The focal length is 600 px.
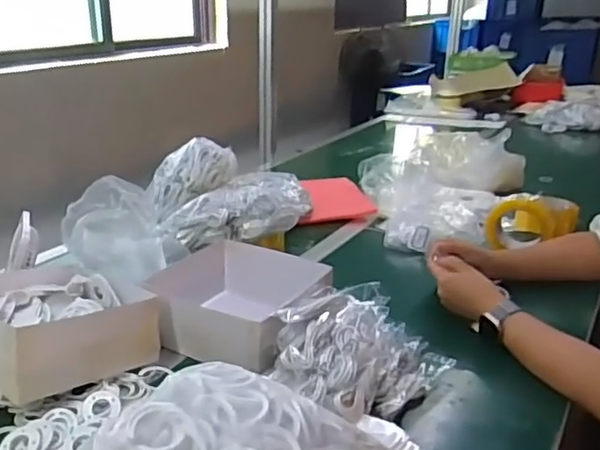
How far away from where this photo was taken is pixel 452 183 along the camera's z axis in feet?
4.96

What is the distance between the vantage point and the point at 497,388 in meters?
0.83

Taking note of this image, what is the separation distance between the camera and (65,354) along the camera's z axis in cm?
66.4

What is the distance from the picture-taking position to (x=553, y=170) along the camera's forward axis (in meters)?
2.02

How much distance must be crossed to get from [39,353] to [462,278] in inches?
23.66

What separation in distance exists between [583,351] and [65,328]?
0.61 m

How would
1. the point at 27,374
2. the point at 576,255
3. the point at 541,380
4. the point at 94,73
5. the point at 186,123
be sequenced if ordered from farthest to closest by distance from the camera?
1. the point at 186,123
2. the point at 94,73
3. the point at 576,255
4. the point at 541,380
5. the point at 27,374

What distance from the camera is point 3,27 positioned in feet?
6.32

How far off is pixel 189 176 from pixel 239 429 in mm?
826

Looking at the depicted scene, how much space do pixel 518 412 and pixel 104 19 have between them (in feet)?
6.72

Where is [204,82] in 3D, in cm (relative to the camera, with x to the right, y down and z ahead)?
(-46.3, -68.8, 287.8)

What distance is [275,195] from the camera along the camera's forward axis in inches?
43.03

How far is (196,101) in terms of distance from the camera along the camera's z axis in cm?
286.6

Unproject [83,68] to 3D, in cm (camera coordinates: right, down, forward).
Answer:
(-82.4, -59.6, 221.8)

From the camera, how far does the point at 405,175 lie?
1353 mm

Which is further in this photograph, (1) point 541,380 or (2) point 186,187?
(2) point 186,187

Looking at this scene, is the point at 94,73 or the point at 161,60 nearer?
the point at 94,73

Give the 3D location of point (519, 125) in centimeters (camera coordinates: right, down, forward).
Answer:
(73.5, -33.3, 216.5)

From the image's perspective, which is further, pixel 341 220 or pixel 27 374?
pixel 341 220

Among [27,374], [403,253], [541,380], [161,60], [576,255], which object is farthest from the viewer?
[161,60]

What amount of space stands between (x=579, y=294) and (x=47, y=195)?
1.92 meters

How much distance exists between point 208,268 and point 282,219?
0.643 ft

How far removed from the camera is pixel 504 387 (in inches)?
32.50
